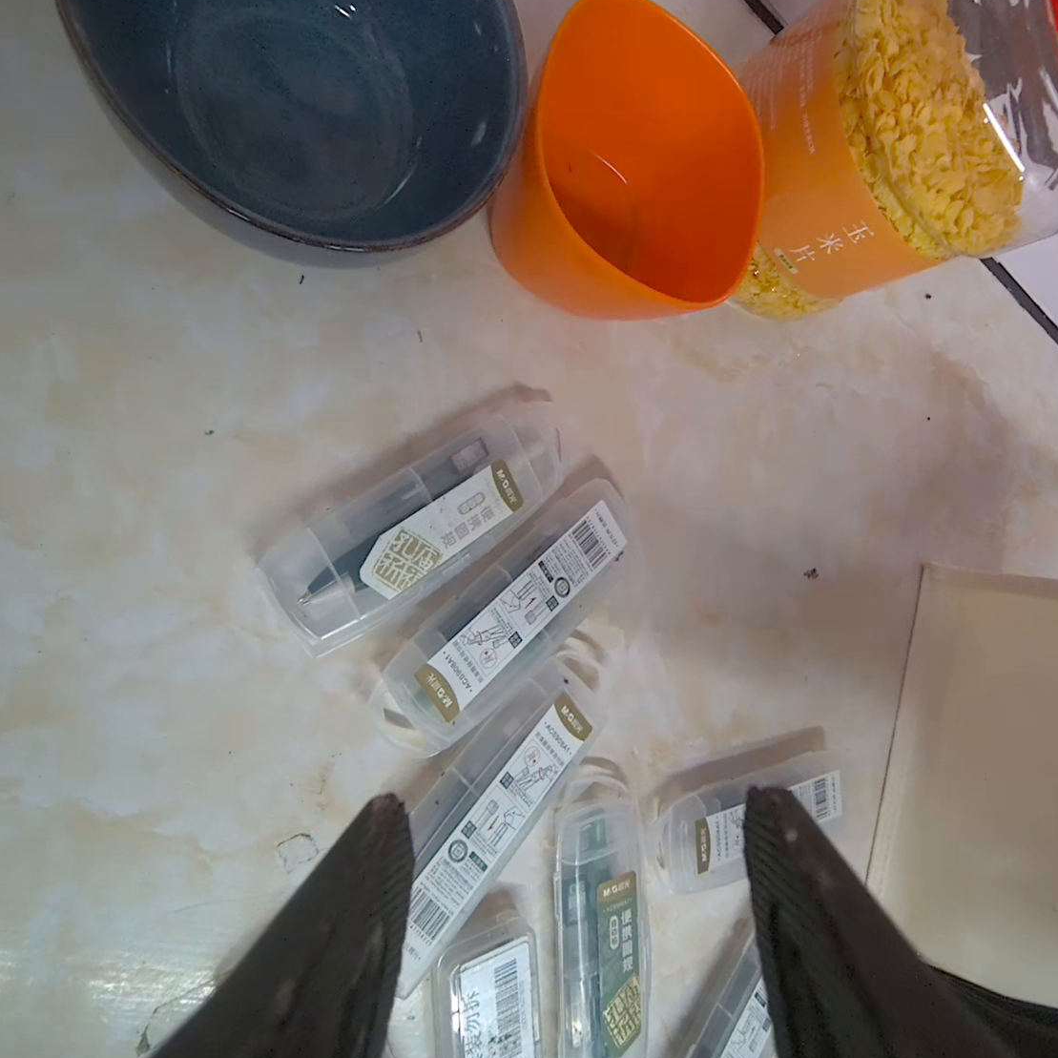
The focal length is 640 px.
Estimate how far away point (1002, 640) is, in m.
0.404
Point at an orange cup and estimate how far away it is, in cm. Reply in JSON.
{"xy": [624, 217], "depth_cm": 33.3}
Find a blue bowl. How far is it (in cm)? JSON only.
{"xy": [306, 62], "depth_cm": 24.8}
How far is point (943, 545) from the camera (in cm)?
47.2
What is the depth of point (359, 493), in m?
0.260
